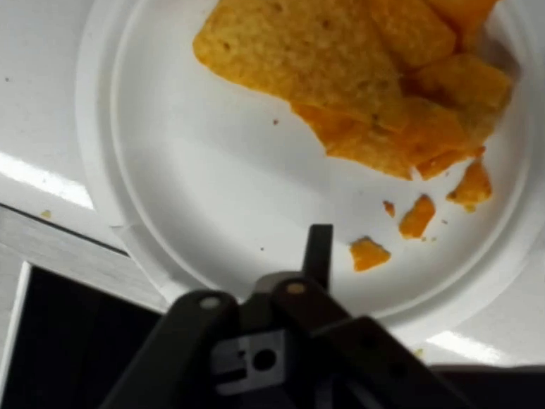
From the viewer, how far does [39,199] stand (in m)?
0.196

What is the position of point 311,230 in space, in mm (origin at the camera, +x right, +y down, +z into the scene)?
(12, 8, 156)

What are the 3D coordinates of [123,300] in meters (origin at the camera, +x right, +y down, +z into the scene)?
(-0.055, 0.036, 0.203)

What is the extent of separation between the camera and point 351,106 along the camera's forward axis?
15.5 centimetres

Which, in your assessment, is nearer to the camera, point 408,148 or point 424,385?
point 424,385

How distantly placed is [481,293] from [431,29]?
0.090m

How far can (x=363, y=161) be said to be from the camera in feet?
0.538

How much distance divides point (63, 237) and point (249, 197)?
0.232ft

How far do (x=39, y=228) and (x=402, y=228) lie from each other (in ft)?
0.423

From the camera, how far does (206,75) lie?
16.8 cm

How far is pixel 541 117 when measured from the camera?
5.94 inches

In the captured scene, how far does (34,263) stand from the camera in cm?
20.4

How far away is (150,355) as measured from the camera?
0.101m

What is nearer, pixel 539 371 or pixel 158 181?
pixel 539 371

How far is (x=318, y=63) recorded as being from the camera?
0.154 m

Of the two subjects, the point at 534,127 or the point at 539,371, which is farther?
the point at 534,127

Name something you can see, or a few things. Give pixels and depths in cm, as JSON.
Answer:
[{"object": "plate", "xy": [206, 170], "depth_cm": 17.9}]

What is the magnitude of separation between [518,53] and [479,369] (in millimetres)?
98
